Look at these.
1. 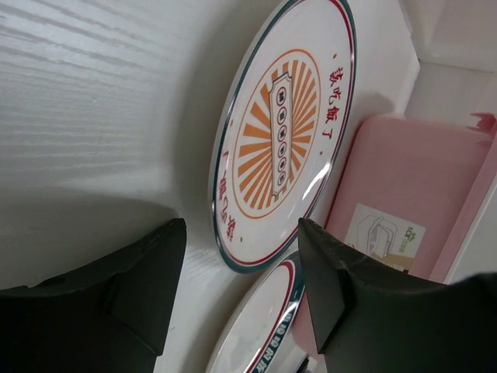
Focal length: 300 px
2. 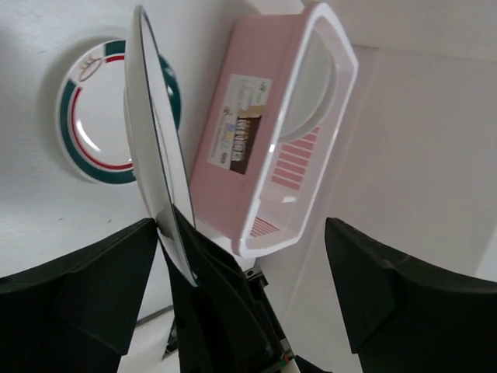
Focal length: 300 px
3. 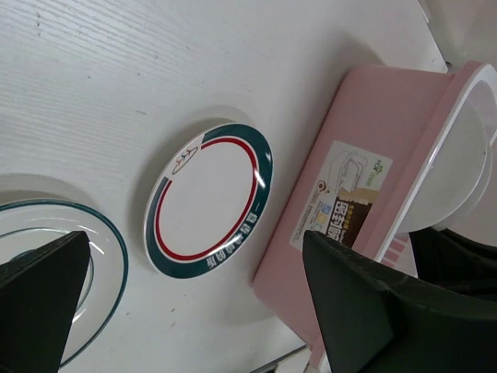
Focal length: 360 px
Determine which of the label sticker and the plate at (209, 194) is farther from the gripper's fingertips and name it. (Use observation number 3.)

The label sticker

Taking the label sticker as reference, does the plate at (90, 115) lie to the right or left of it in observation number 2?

Left

